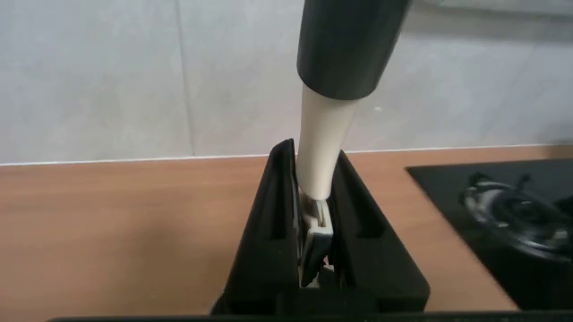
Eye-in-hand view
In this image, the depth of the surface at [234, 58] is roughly 23.0 inches.
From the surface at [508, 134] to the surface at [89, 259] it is 45.4 inches.
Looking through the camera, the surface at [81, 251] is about 17.2 inches away.
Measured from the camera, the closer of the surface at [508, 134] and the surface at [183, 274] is the surface at [183, 274].
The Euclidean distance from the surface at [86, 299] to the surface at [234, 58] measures 18.6 inches.
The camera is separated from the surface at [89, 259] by 16.9 inches.
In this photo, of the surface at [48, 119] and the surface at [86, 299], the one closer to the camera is the surface at [86, 299].
